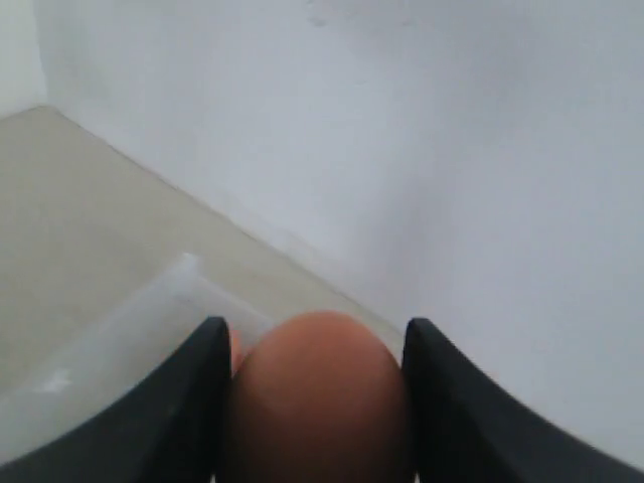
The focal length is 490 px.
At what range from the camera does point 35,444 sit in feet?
1.48

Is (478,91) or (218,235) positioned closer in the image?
(478,91)

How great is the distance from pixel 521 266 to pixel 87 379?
0.45 metres

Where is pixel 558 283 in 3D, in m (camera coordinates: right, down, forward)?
(0.226, 0.058, 0.474)

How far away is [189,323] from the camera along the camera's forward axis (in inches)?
22.75

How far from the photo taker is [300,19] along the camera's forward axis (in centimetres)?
47.5

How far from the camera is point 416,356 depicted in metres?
0.10

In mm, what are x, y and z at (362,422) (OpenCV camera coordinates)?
(8, 37, 91)

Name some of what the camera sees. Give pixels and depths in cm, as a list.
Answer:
- brown egg (317,413): 9.1 cm

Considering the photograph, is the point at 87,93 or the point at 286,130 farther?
the point at 87,93

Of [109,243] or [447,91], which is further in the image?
[109,243]

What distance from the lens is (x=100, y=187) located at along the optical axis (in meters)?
0.72

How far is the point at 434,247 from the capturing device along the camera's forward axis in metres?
0.53

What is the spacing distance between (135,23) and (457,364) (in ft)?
2.01

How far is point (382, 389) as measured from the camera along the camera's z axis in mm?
97

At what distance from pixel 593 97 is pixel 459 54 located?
0.11 metres

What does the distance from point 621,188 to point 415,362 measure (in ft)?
1.24

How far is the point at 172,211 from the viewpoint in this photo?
28.00 inches
